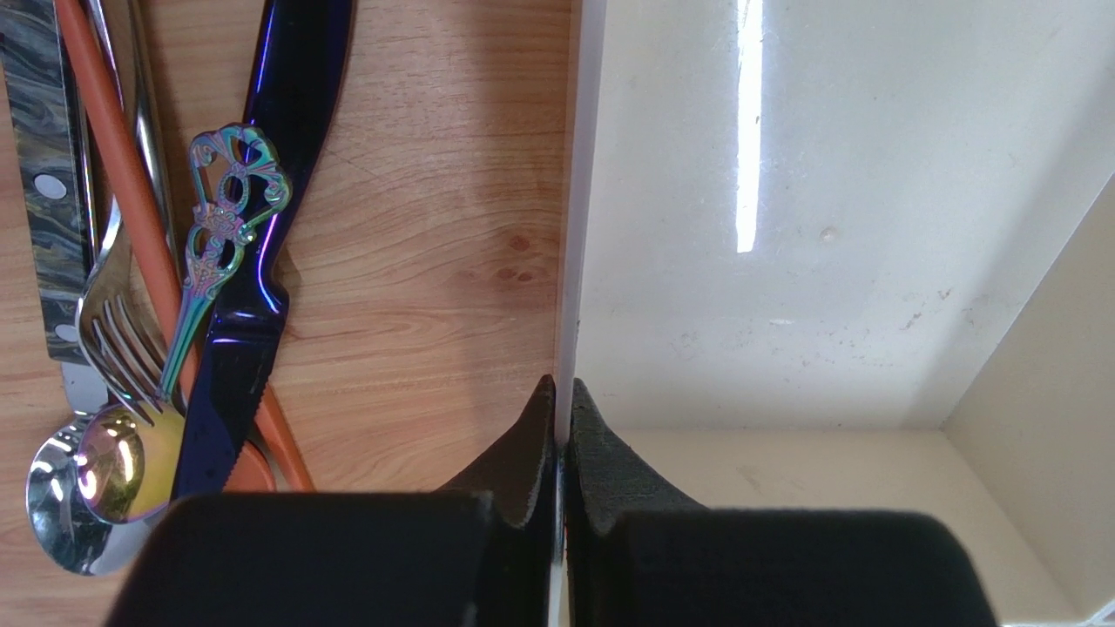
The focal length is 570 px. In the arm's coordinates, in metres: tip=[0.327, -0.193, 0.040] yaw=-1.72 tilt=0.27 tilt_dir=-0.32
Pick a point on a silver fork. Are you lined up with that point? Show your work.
Silver fork: at (112, 333)
Going straight down, the gripper lands at: (558, 319)
Gap right in the image: about -0.129 m
Gap up in the image: about 0.005 m (as if seen from straight overhead; perspective puts the point's pixel below the landing spot)
Image right, in the arm's axes = (cos(yaw), sin(yaw)) = (cos(-1.72), sin(-1.72)) = (-0.149, -0.989)
Image up, in the arm's axes = (-sin(yaw), cos(yaw)) = (0.989, -0.149)
Move = gap right * image right + gap up * image up = -0.129 * (-0.149, -0.989) + 0.005 * (0.989, -0.149) = (0.024, 0.127) m
Goal = tip + move = (0.327, -0.193) + (0.024, 0.127) = (0.351, -0.066) m
Distance to move = sqrt(0.024^2 + 0.127^2) = 0.129 m
Lined up (within 0.02 m)? 0.129 >= 0.02, so no
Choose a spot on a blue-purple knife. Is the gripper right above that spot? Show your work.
Blue-purple knife: at (268, 248)
Going straight down, the gripper lands at: (558, 319)
Gap right in the image: about -0.073 m
Gap up in the image: about 0.035 m
Image right, in the arm's axes = (cos(yaw), sin(yaw)) = (cos(-1.72), sin(-1.72)) = (-0.149, -0.989)
Image up, in the arm's axes = (-sin(yaw), cos(yaw)) = (0.989, -0.149)
Move = gap right * image right + gap up * image up = -0.073 * (-0.149, -0.989) + 0.035 * (0.989, -0.149) = (0.045, 0.067) m
Goal = tip + move = (0.327, -0.193) + (0.045, 0.067) = (0.372, -0.126) m
Distance to move = sqrt(0.045^2 + 0.067^2) = 0.081 m
Lined up (within 0.02 m)? 0.081 >= 0.02, so no
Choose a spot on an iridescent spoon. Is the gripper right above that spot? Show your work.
Iridescent spoon: at (209, 248)
Going straight down, the gripper lands at: (558, 319)
Gap right in the image: about -0.083 m
Gap up in the image: about 0.039 m
Image right, in the arm's axes = (cos(yaw), sin(yaw)) = (cos(-1.72), sin(-1.72)) = (-0.149, -0.989)
Image up, in the arm's axes = (-sin(yaw), cos(yaw)) = (0.989, -0.149)
Move = gap right * image right + gap up * image up = -0.083 * (-0.149, -0.989) + 0.039 * (0.989, -0.149) = (0.051, 0.076) m
Goal = tip + move = (0.327, -0.193) + (0.051, 0.076) = (0.378, -0.117) m
Distance to move = sqrt(0.051^2 + 0.076^2) = 0.092 m
Lined up (within 0.02 m)? 0.092 >= 0.02, so no
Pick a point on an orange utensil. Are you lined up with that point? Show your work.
Orange utensil: at (131, 197)
Going straight down, the gripper lands at: (558, 319)
Gap right in the image: about -0.098 m
Gap up in the image: about 0.051 m
Image right, in the arm's axes = (cos(yaw), sin(yaw)) = (cos(-1.72), sin(-1.72)) = (-0.149, -0.989)
Image up, in the arm's axes = (-sin(yaw), cos(yaw)) = (0.989, -0.149)
Move = gap right * image right + gap up * image up = -0.098 * (-0.149, -0.989) + 0.051 * (0.989, -0.149) = (0.065, 0.089) m
Goal = tip + move = (0.327, -0.193) + (0.065, 0.089) = (0.392, -0.104) m
Distance to move = sqrt(0.065^2 + 0.089^2) = 0.110 m
Lined up (within 0.02 m)? 0.110 >= 0.02, so no
